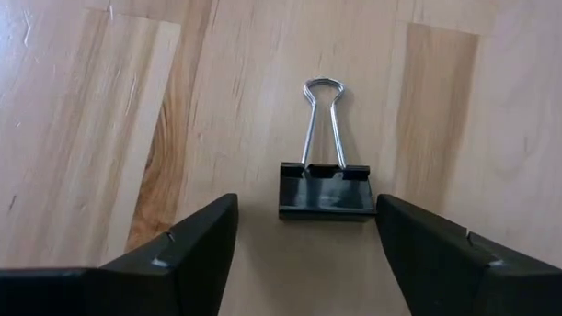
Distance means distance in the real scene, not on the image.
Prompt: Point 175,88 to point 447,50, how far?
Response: Looks like 117 mm.

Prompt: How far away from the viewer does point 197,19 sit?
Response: Estimated at 128 mm.

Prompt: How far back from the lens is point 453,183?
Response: Roughly 118 mm.

